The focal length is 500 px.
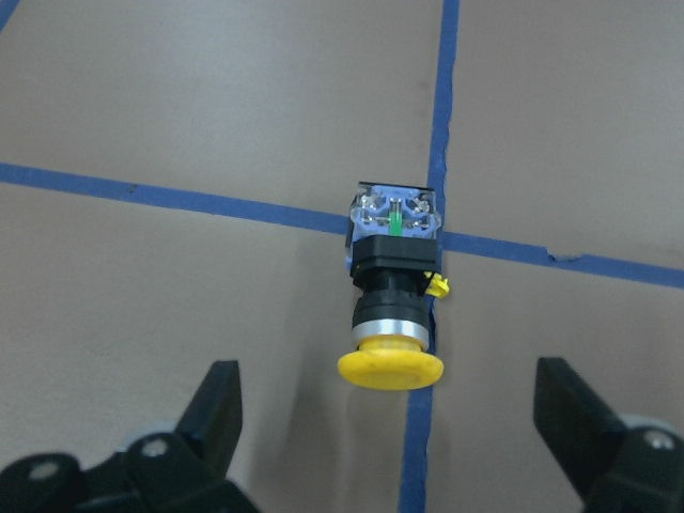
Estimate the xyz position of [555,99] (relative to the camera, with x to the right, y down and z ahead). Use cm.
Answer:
(11.1, -8.4, 27.0)

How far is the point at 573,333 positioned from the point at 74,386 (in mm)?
201

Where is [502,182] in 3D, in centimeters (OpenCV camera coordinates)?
(7.4, -3.5, 24.4)

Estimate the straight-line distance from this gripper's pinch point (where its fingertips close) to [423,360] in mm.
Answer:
18

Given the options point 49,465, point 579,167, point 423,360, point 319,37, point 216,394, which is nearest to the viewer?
point 49,465

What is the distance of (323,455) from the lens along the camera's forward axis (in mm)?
185

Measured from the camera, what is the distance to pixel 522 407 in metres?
0.199

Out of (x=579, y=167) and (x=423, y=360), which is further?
(x=579, y=167)

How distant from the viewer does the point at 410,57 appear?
273mm

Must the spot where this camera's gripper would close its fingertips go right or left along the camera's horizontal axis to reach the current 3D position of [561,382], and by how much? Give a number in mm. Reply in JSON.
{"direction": "right", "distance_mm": 43}

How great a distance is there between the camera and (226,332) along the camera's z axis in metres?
0.200

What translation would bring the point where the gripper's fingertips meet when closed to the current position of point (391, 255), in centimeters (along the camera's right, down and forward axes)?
(0.4, -3.8, 3.0)

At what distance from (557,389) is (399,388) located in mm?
73

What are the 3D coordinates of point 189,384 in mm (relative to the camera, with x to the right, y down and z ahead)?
(-61, 49, 191)

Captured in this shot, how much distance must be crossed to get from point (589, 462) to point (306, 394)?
0.108 m

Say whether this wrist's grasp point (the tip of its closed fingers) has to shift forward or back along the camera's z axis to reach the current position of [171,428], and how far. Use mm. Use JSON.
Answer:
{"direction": "back", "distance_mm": 48}

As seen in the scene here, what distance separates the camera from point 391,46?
27.5 centimetres

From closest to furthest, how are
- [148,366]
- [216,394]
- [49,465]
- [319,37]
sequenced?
[49,465] → [216,394] → [148,366] → [319,37]

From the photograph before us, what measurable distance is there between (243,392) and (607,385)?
0.485ft

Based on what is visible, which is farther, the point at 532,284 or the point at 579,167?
the point at 579,167

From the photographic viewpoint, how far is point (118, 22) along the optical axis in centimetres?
26.5

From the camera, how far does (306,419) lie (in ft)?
0.621

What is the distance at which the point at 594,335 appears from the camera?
214 mm

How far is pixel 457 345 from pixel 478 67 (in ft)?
0.517

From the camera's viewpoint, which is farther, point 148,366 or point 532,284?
point 532,284

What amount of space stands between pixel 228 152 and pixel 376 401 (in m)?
0.132

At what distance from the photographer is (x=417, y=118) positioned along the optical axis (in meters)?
0.255
